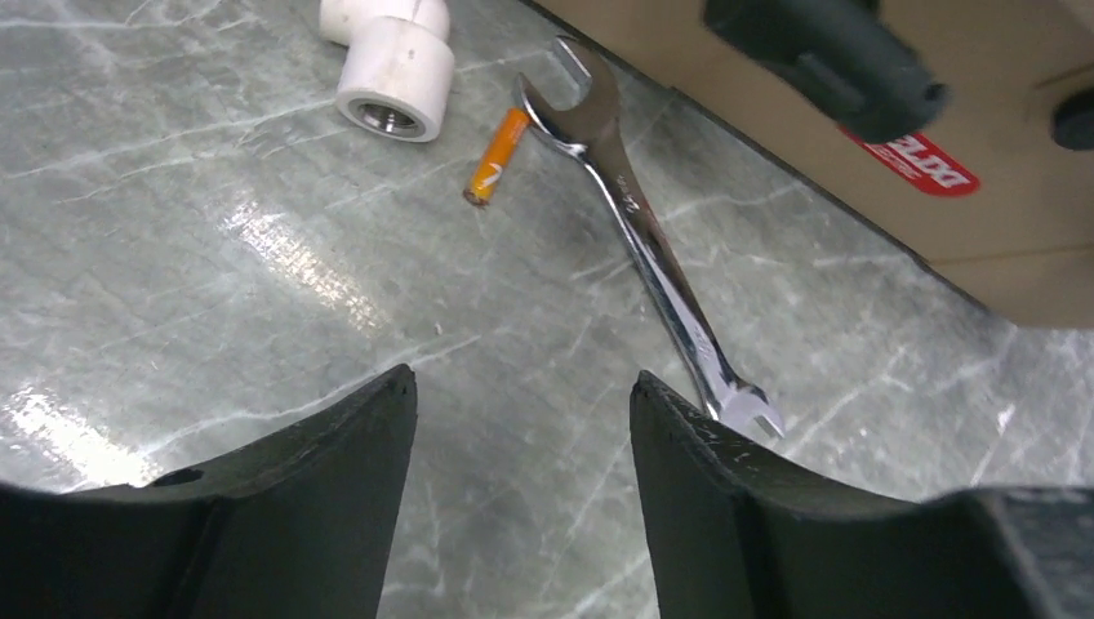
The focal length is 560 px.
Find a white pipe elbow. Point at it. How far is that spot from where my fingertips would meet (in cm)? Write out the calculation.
Where the fingertips would meet: pixel (522, 378), depth ≈ 14.9 cm
White pipe elbow: pixel (392, 31), depth ≈ 18.9 cm
Ahead = object depth − fingertip depth = 18.9 − 14.9 = 4.0 cm
Right of the fingertips ≈ -4.6 cm
Down from the fingertips ≈ -11.4 cm
Straight-line distance = √(ahead² + right² + down²) = √(4.0² + (-4.6)² + (-11.4)²) = 12.9 cm
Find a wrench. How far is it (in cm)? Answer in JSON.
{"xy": [579, 129], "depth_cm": 24.5}
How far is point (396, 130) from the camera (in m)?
0.213
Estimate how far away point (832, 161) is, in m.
0.267
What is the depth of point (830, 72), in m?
0.108
